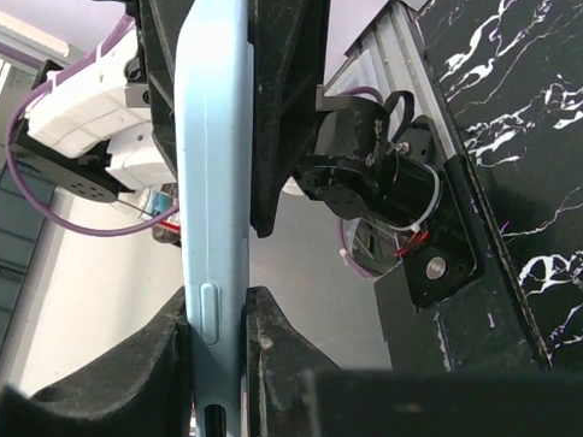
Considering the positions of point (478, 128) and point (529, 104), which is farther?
point (478, 128)

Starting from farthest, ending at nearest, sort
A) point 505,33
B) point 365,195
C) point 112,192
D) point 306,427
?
point 112,192 > point 505,33 > point 365,195 > point 306,427

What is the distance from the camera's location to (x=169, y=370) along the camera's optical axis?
87 mm

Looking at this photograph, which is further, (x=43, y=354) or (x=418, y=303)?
(x=43, y=354)

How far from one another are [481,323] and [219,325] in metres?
0.34

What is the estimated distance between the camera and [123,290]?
2384 millimetres

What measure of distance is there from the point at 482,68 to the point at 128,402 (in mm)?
512

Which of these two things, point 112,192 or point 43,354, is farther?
point 43,354

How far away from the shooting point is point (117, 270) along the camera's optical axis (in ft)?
7.96

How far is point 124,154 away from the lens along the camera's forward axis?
50.3 centimetres

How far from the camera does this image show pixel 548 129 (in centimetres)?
41.5

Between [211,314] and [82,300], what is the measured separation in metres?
2.36

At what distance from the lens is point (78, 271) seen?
2319 mm

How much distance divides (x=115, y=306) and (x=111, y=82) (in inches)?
83.82

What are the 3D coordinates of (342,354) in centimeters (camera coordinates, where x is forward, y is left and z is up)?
(51.6, -4.9, -13.4)

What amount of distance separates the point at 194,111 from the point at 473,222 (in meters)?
0.39

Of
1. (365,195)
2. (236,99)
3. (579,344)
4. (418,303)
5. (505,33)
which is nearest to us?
(236,99)

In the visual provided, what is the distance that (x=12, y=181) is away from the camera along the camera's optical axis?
2393mm

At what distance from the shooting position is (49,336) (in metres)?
2.08

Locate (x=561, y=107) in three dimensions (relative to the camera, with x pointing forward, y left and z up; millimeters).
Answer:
(414, -203, 83)

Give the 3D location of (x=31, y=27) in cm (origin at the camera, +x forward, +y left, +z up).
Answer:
(66.0, 34.0, 25.1)

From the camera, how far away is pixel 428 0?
627 mm

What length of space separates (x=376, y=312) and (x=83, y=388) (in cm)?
44.6
